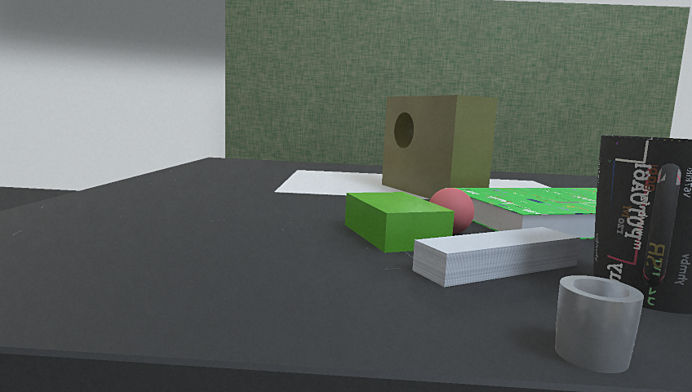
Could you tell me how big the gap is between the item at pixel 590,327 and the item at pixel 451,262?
Approx. 3 in
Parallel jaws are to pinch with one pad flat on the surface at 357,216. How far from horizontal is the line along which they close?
Approx. 0°
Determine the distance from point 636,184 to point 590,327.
Approx. 4 in
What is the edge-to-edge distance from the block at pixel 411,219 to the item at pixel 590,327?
Approx. 6 in
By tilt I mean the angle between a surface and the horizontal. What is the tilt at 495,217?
Approx. 90°
